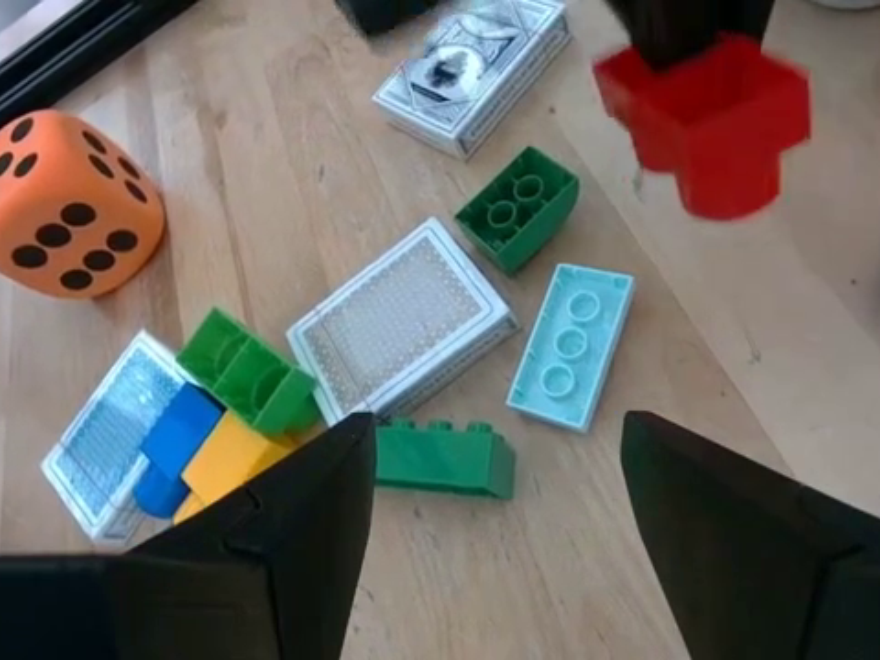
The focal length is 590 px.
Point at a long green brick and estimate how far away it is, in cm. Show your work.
Location: (440, 459)
Edges: (442, 490), (448, 423)
Size in pixels = √((448 - 442)² + (490 - 423)²) = 67 px
True size ≈ 2.4 cm
Depth = focal length × true size / size in pixels = 590 × 2.4 / 67 = 21.1 cm
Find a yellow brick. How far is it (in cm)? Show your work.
Location: (237, 455)
Edges: (196, 495), (258, 432)
Size in pixels = √((258 - 196)² + (495 - 432)²) = 88 px
True size ≈ 3.8 cm
Depth = focal length × true size / size in pixels = 590 × 3.8 / 88 = 25.5 cm
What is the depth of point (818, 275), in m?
0.216
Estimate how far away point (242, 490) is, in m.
0.073
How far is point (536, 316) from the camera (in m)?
0.254
